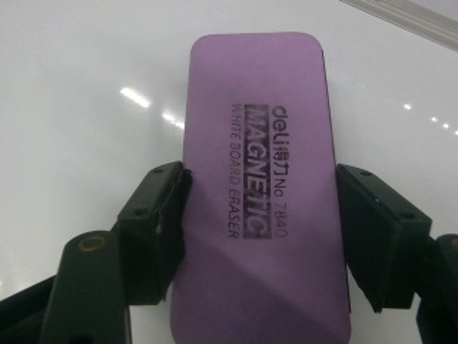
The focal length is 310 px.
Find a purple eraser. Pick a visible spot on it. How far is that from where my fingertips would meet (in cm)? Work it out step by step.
Where the fingertips would meet: pixel (251, 189), depth ≈ 11.2 cm
Purple eraser: pixel (259, 287), depth ≈ 7.9 cm
Forward = object depth - fingertip depth = 7.9 - 11.2 = -3.3 cm
Right of the fingertips ≈ -0.1 cm
Down from the fingertips ≈ 2.3 cm
Straight-line distance = √(forward² + right² + down²) = √((-3.3)² + (-0.1)² + 2.3²) = 4.0 cm
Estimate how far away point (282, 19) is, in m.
0.16
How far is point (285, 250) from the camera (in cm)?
8.1
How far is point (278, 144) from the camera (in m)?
0.09
